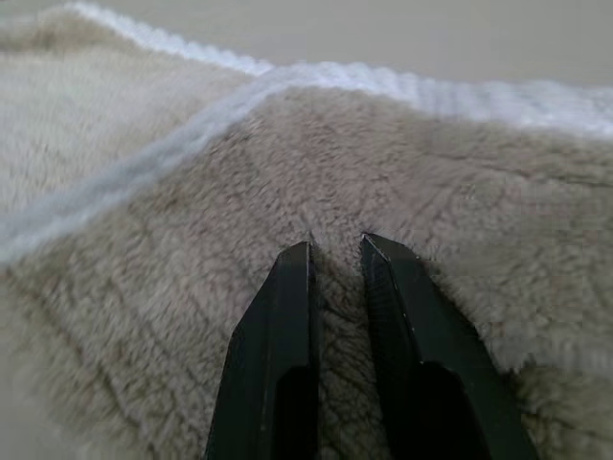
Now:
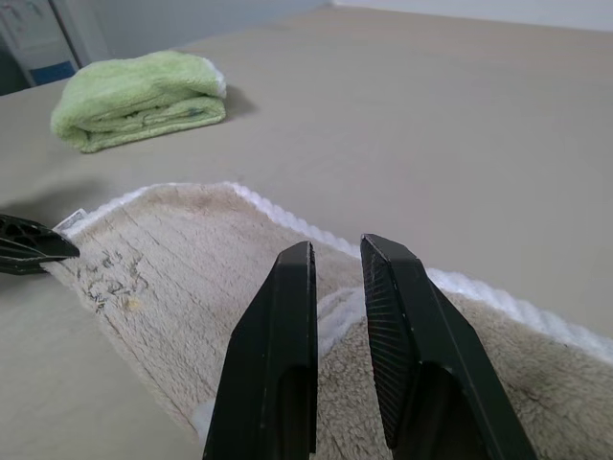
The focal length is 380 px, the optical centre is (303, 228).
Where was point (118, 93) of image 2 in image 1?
out of view
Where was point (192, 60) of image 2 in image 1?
out of view
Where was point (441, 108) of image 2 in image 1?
out of view
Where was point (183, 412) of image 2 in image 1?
out of view
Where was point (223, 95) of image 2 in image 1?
out of view
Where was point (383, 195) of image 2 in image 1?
out of view
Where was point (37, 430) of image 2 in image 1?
out of view
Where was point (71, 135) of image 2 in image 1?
out of view
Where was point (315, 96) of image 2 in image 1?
out of view
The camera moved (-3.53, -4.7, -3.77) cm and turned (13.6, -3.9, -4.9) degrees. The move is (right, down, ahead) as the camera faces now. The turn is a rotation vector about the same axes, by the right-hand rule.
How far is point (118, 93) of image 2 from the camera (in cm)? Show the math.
Match in image 1: out of view, so can't triangulate
Estimated depth ≈ 32.0 cm
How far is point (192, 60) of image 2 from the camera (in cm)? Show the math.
Match in image 1: out of view, so can't triangulate
Estimated depth ≈ 37.6 cm
